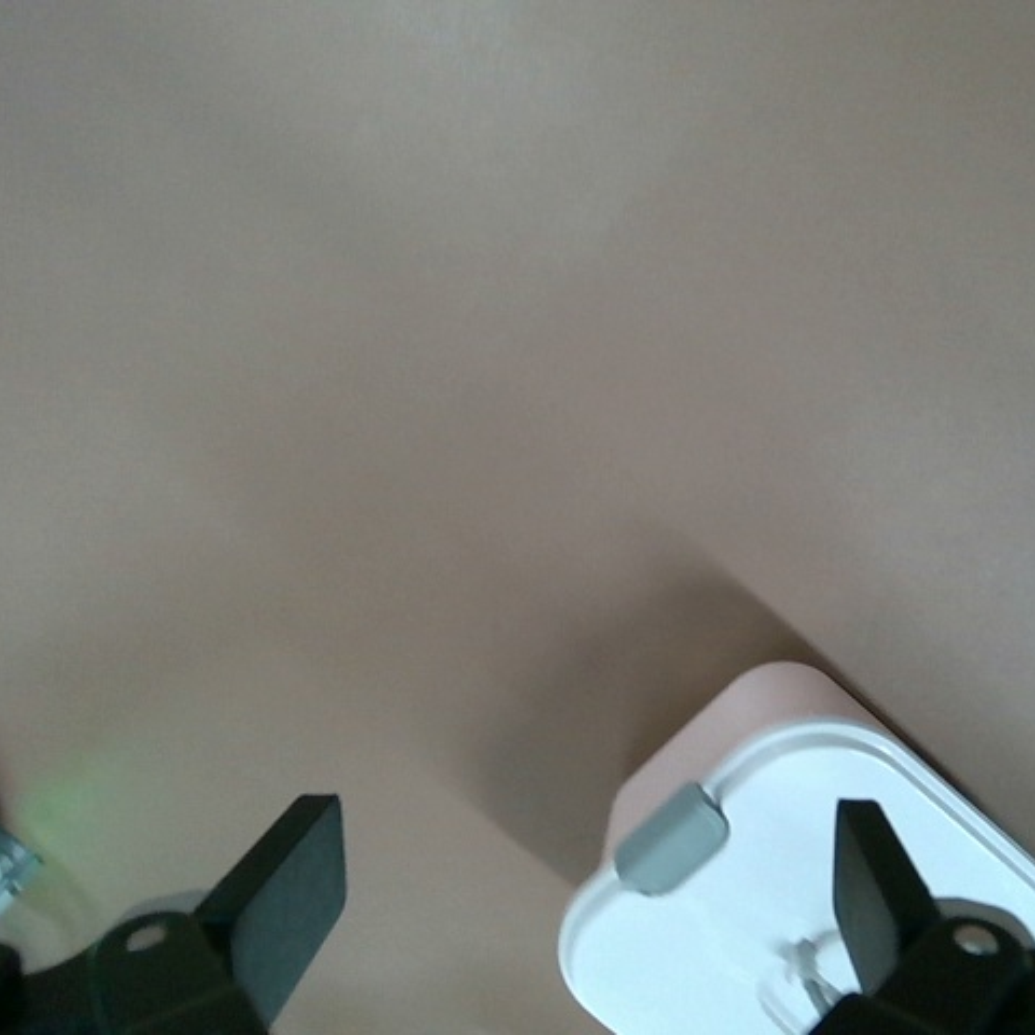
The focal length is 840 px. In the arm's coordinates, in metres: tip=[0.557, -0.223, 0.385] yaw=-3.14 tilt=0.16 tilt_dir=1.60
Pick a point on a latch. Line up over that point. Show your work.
Latch: at (667, 837)
Where the gripper would land: (621, 474)
Offset right in the image: about 0.023 m
Offset up in the image: about -0.162 m
Image right, in the arm's axes = (cos(yaw), sin(yaw)) = (cos(-3.14), sin(-3.14)) = (-1.000, -0.002)
Image up, in the arm's axes = (-sin(yaw), cos(yaw)) = (0.002, -1.000)
Move = offset right * image right + offset up * image up = 0.023 * (-1.000, -0.002) + (-0.162) * (0.002, -1.000) = (-0.023, 0.162) m
Goal = tip + move = (0.557, -0.223) + (-0.023, 0.162) = (0.534, -0.061) m
Distance to move = sqrt((-0.023)^2 + 0.162^2) = 0.164 m
Lined up before the move (within 0.02 m)? 0.164 >= 0.02, so no
